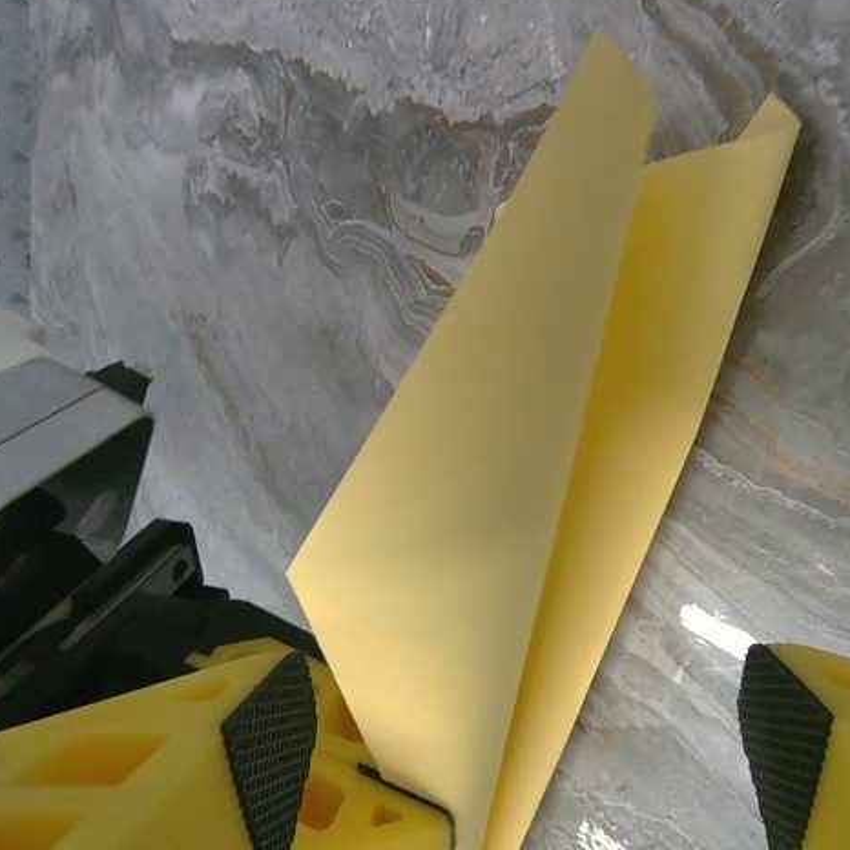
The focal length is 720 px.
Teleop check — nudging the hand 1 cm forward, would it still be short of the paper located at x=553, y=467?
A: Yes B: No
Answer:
A
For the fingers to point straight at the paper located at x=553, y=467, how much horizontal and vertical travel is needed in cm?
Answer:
0.5 cm right and 1.4 cm up
